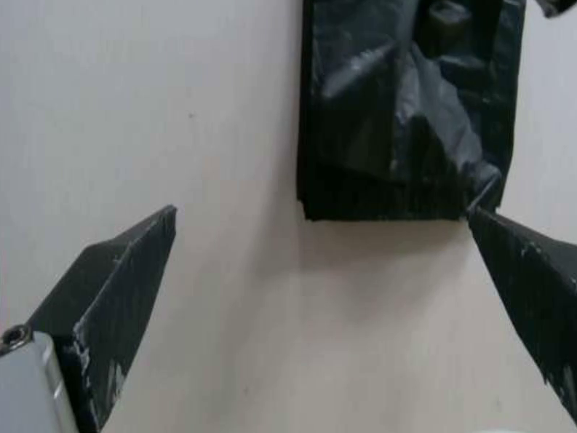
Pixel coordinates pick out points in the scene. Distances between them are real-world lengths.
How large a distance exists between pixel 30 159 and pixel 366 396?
1.924 ft

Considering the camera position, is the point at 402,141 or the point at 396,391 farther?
the point at 396,391

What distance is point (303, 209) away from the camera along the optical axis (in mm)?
542

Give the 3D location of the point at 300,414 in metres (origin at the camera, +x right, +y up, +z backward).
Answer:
(0.021, -0.249, -0.600)

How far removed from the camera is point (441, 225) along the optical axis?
57.0cm

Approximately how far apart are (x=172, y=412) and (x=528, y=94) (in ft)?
2.236

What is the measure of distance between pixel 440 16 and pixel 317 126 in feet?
0.650

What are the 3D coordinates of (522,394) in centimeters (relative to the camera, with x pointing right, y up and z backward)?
(42.2, -24.1, -63.8)

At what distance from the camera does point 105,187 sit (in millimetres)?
512

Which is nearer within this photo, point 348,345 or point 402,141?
point 402,141

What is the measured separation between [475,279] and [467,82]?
25.4cm

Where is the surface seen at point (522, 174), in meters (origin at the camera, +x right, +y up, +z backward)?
(0.380, 0.051, -0.570)

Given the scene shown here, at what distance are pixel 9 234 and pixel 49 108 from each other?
0.503ft

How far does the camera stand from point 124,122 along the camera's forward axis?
1.641 feet

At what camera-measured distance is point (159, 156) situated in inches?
20.12

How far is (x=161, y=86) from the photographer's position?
1.628 ft

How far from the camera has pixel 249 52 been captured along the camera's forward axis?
1.634 ft

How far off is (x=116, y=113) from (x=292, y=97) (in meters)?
0.249

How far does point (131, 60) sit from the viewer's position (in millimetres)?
488

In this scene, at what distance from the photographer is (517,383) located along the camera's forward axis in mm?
634
